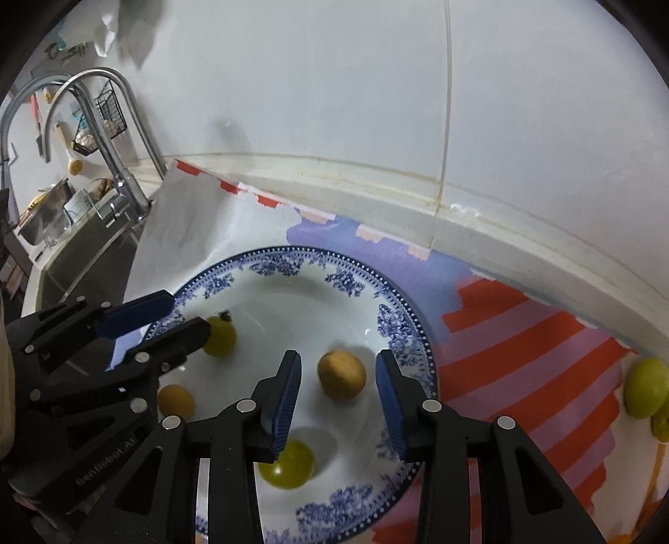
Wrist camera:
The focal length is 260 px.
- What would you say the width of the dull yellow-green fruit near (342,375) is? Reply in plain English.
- Roughly 23 millimeters.
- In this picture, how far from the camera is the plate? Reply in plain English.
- Roughly 181 millimeters from the viewpoint.
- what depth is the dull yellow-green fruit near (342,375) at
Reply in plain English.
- Approximately 121 millimeters.
